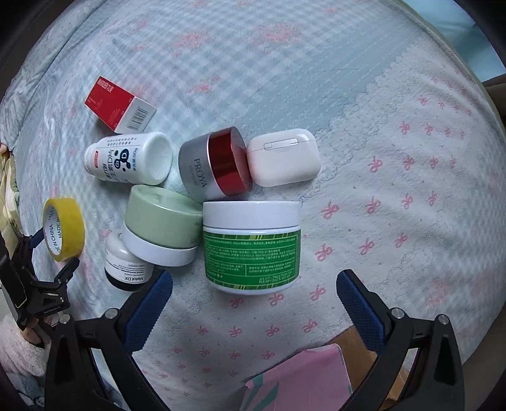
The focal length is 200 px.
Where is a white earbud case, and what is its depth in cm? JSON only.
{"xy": [282, 161], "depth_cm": 13.8}
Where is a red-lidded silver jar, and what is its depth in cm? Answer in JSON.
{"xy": [213, 164], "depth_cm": 12.3}
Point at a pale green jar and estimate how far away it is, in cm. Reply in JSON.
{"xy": [161, 229], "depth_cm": 12.3}
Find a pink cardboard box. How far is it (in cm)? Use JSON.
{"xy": [300, 378], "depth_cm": 12.9}
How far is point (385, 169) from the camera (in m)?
0.140
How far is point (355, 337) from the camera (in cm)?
13.5
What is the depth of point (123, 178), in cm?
14.5
